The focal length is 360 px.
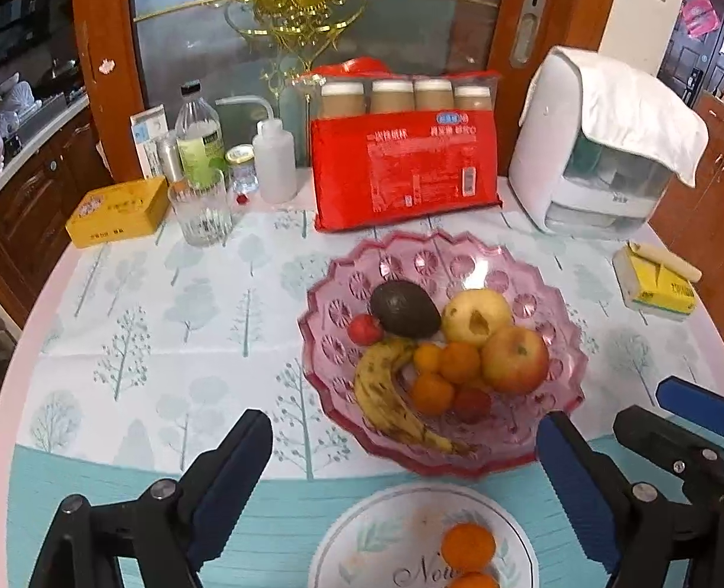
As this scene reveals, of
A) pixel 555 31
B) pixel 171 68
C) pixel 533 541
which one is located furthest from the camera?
pixel 171 68

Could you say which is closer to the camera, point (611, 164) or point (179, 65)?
point (611, 164)

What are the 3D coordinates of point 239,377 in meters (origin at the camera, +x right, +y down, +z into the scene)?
(-0.130, 0.086, 0.360)

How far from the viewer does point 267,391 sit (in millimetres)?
353

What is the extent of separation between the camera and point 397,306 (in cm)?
35.4

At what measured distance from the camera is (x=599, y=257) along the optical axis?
508 millimetres

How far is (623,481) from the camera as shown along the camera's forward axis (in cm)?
6.2

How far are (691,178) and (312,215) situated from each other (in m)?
0.632

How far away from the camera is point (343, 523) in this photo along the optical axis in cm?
27.1

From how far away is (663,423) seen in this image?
10.1 centimetres

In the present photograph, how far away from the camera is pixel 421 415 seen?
324 millimetres

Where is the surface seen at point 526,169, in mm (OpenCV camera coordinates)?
(260, -206, 522)

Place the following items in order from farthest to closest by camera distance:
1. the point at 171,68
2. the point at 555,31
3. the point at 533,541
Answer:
the point at 171,68
the point at 555,31
the point at 533,541

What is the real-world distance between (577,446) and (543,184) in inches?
19.68

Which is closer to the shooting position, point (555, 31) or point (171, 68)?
point (555, 31)

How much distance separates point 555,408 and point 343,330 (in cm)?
21.6

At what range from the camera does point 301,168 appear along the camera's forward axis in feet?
2.055

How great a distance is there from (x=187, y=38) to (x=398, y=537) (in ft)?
2.433

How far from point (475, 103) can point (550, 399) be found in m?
0.413

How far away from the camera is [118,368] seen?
0.357 metres

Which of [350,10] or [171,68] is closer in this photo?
[350,10]

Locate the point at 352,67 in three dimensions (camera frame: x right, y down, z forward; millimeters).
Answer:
(-21, -307, 423)

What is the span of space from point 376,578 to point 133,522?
26.8cm
